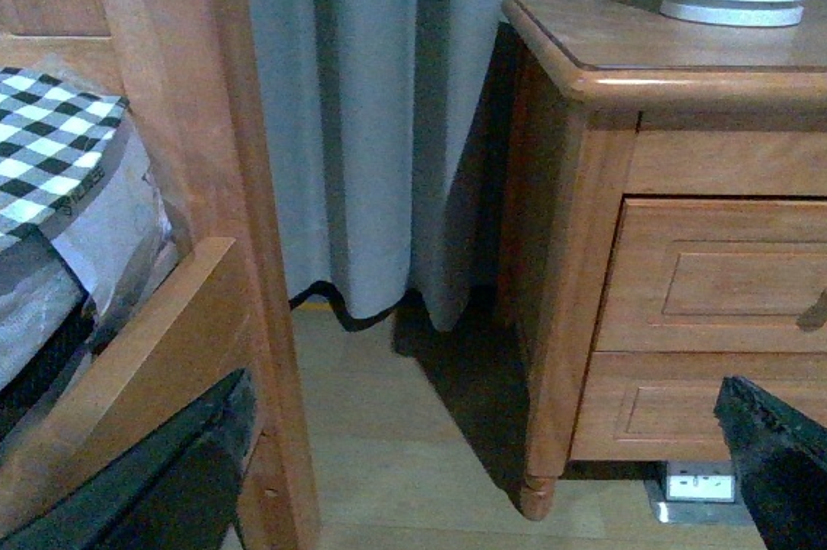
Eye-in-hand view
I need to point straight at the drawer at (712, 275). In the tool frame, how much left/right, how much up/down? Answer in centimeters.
Move the gripper 20.7 centimetres to the right and 15.4 centimetres down.
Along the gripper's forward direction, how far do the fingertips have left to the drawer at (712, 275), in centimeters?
The drawer at (712, 275) is 30.5 centimetres ahead.
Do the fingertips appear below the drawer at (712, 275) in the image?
Yes.
